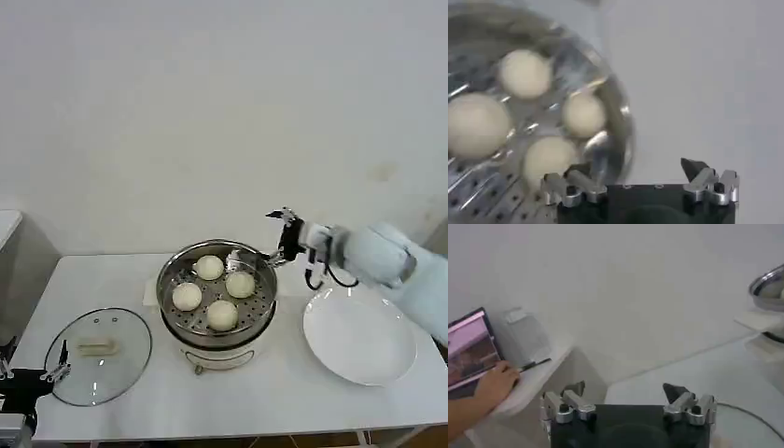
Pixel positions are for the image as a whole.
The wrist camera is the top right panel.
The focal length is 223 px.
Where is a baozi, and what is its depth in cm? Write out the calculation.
Pixel: (472, 124)
Edge pixels: (464, 95), (482, 156)
Size in pixels = √((482 − 464)² + (156 − 95)²) = 64 px
Real size ≈ 7.4 cm
Depth = focal length × real size ÷ size in pixels = 223 × 7.4 ÷ 64 = 25.8 cm
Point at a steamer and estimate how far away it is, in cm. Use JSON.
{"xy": [612, 106], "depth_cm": 37.4}
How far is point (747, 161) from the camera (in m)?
0.386
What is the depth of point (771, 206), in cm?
35.0
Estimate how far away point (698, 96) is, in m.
0.481
